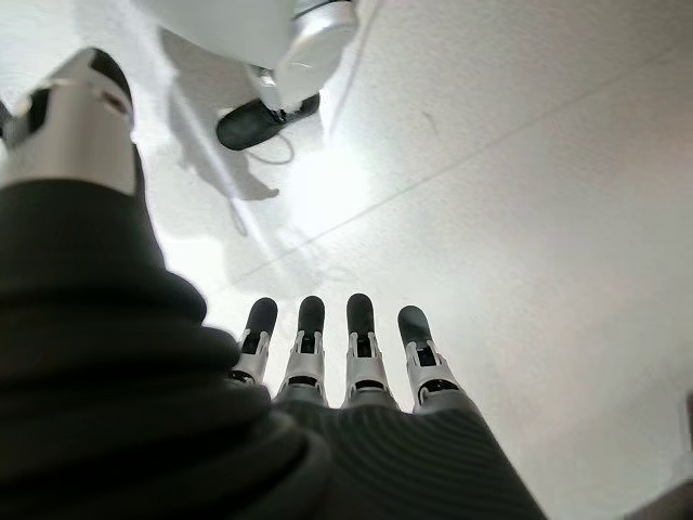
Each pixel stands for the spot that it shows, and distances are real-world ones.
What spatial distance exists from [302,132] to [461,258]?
35.6 cm

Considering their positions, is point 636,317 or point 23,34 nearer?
point 23,34

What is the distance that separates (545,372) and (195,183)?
74.7 cm

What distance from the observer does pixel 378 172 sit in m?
0.538

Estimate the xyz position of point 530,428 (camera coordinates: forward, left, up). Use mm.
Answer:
(652, -438, -342)

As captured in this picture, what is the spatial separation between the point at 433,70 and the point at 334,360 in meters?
0.524

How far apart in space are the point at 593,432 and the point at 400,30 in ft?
2.856

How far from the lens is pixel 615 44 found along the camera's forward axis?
517 millimetres

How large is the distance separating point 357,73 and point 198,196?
31.9 cm

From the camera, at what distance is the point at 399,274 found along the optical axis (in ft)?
1.895

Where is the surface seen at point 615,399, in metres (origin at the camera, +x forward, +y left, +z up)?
(0.654, -0.624, -0.286)

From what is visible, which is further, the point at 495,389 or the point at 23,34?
the point at 495,389

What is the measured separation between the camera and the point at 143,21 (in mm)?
443

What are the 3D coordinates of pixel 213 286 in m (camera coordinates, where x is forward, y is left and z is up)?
(0.547, 0.179, -0.041)

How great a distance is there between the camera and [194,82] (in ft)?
1.562

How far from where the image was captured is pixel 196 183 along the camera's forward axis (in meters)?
0.503

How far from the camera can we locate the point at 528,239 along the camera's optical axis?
0.580m

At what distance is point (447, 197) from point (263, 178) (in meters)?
0.318

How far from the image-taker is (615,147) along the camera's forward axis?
21.79 inches

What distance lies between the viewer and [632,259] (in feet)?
1.963
